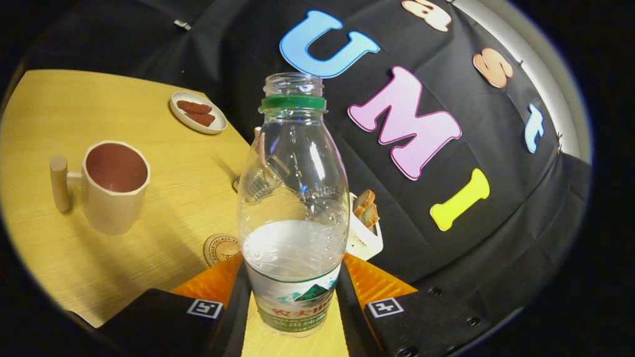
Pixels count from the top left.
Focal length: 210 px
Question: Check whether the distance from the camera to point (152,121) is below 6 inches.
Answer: no

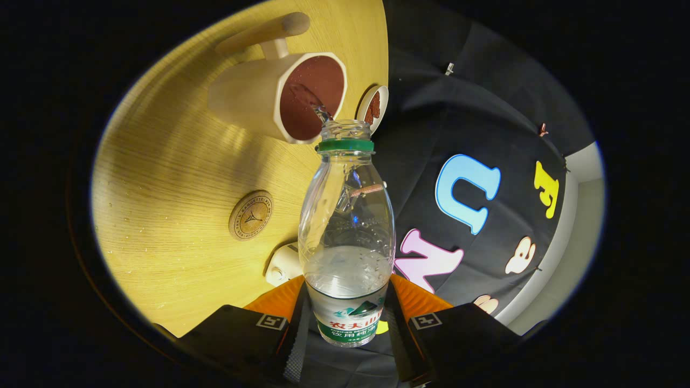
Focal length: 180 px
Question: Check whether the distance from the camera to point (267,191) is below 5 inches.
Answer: no

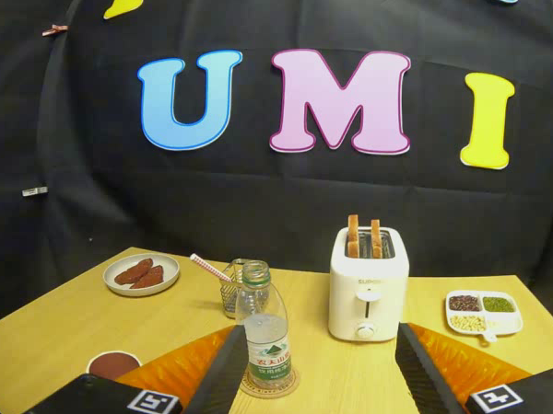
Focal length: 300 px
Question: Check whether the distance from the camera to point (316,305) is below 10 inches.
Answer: no

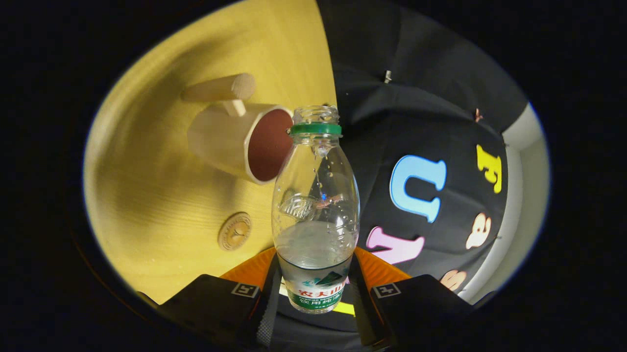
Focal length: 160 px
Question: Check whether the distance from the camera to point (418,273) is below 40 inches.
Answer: yes

